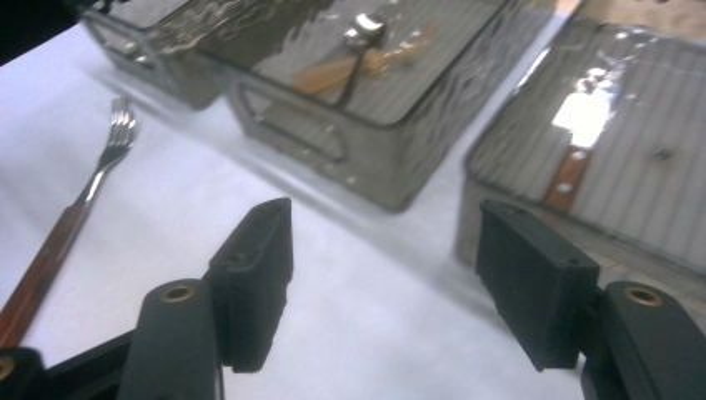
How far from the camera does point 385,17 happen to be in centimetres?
34.6

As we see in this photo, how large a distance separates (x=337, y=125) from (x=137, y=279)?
0.524 ft

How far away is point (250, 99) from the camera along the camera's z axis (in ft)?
0.761

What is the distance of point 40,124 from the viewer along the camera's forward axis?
1.081 ft

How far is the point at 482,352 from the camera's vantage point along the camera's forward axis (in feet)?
0.577

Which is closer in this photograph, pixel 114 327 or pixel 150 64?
pixel 114 327

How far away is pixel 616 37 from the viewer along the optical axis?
0.936ft

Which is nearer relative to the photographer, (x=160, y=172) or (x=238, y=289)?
(x=238, y=289)

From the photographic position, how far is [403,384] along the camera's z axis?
0.173 metres

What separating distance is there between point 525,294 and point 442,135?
5.95 inches

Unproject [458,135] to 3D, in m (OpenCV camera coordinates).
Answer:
(0.073, -0.045, 0.247)

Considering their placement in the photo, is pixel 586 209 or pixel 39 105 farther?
pixel 39 105

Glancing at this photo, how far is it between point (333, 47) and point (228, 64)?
146 millimetres

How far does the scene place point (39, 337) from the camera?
0.212m

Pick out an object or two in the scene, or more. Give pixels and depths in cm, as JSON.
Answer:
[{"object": "smoky plastic bins", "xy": [392, 179], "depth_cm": 19.5}]

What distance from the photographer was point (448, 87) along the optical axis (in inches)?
7.51

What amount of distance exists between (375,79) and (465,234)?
0.560 feet

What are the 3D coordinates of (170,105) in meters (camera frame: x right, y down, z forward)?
(-0.161, -0.085, 0.319)
